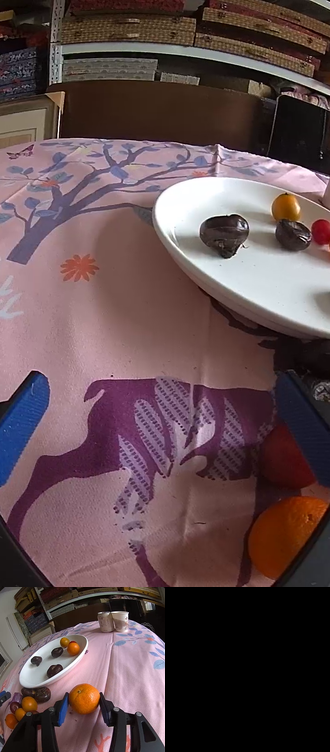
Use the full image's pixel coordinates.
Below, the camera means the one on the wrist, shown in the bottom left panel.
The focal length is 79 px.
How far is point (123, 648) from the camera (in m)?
0.185
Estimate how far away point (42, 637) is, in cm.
111.1
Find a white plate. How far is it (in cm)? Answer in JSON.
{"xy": [32, 679], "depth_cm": 20.8}
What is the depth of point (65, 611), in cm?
87.8
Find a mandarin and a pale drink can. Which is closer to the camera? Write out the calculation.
Mandarin: at (84, 698), depth: about 9.4 cm
Pale drink can: at (105, 621), depth: about 25.6 cm
Depths: 9.4 < 25.6
Closer: mandarin
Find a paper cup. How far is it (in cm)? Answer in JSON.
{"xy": [120, 621], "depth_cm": 22.2}
